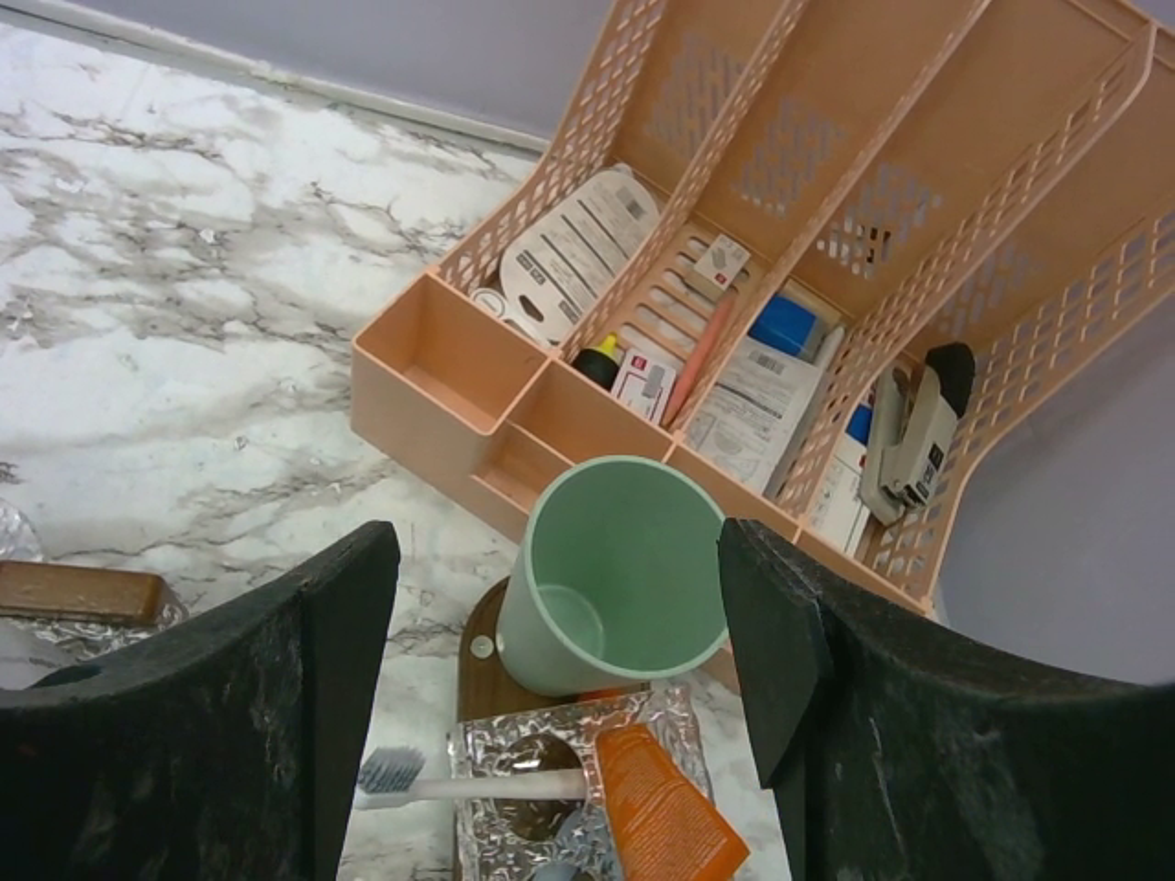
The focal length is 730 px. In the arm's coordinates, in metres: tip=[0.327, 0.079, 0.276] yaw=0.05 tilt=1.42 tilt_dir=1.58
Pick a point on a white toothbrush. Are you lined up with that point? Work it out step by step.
White toothbrush: pixel (386, 784)
Where the gripper would land if lowered straight down: (431, 733)
Gap right in the image ≈ -0.025 m
Gap up in the image ≈ -0.039 m
Image right, in the arm's axes = (cos(yaw), sin(yaw)) = (cos(0.05), sin(0.05)) = (0.999, 0.050)
Image up, in the arm's axes = (-sin(yaw), cos(yaw)) = (-0.050, 0.999)
Move = gap right × image right + gap up × image up = -0.025 × (0.999, 0.050) + (-0.039) × (-0.050, 0.999) = (-0.023, -0.040) m
New position = tip + move = (0.327, 0.079) + (-0.023, -0.040) = (0.304, 0.039) m
Length of the move = √((-0.023)² + (-0.040)²) = 0.046 m
Lined up (within 0.02 m)? 0.046 ≥ 0.02, so no
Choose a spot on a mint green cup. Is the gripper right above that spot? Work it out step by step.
Mint green cup: pixel (614, 595)
Where the gripper would land if lowered straight down: (431, 733)
Gap right in the image ≈ 0.080 m
Gap up in the image ≈ 0.061 m
Image right, in the arm's axes = (cos(yaw), sin(yaw)) = (cos(0.05), sin(0.05)) = (0.999, 0.050)
Image up, in the arm's axes = (-sin(yaw), cos(yaw)) = (-0.050, 0.999)
Move = gap right × image right + gap up × image up = 0.080 × (0.999, 0.050) + 0.061 × (-0.050, 0.999) = (0.077, 0.065) m
New position = tip + move = (0.327, 0.079) + (0.077, 0.065) = (0.404, 0.144) m
Length of the move = √(0.077² + 0.065²) = 0.101 m
Lined up (within 0.02 m)? 0.101 ≥ 0.02, so no
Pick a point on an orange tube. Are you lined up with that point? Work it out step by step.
Orange tube: pixel (671, 834)
Where the gripper would land if lowered straight down: (431, 733)
Gap right in the image ≈ 0.070 m
Gap up in the image ≈ -0.051 m
Image right, in the arm's axes = (cos(yaw), sin(yaw)) = (cos(0.05), sin(0.05)) = (0.999, 0.050)
Image up, in the arm's axes = (-sin(yaw), cos(yaw)) = (-0.050, 0.999)
Move = gap right × image right + gap up × image up = 0.070 × (0.999, 0.050) + (-0.051) × (-0.050, 0.999) = (0.072, -0.047) m
New position = tip + move = (0.327, 0.079) + (0.072, -0.047) = (0.399, 0.032) m
Length of the move = √(0.072² + (-0.047)²) = 0.086 m
Lined up (within 0.02 m)? 0.086 ≥ 0.02, so no
